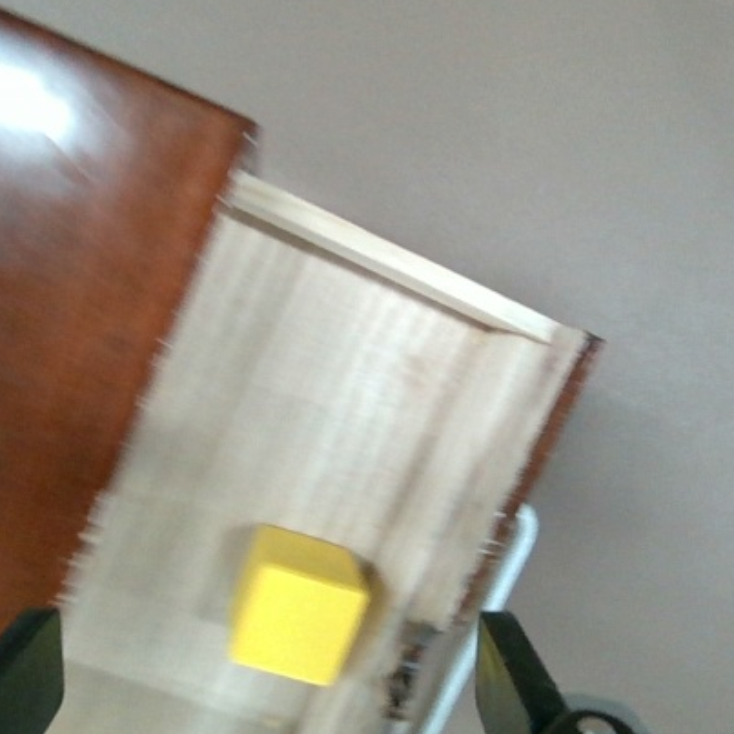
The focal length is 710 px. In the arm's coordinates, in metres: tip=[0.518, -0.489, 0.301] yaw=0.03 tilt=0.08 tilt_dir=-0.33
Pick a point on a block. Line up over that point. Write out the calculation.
Block: pixel (301, 592)
Spot straight below the gripper: (264, 465)
Error right in the picture ≈ 0.015 m
Error up in the picture ≈ -0.045 m
Picture right, in the arm's axes = (cos(yaw), sin(yaw)) = (cos(0.03), sin(0.03)) = (1.000, 0.030)
Picture up, in the arm's axes = (-sin(yaw), cos(yaw)) = (-0.030, 1.000)
Move = error right × picture right + error up × picture up = 0.015 × (1.000, 0.030) + (-0.045) × (-0.030, 1.000) = (0.016, -0.045) m
Goal = tip + move = (0.518, -0.489) + (0.016, -0.045) = (0.534, -0.534) m
Distance to move = √(0.016² + (-0.045)²) = 0.048 m
Lined up before moving (within 0.02 m)? 0.048 ≥ 0.02, so no
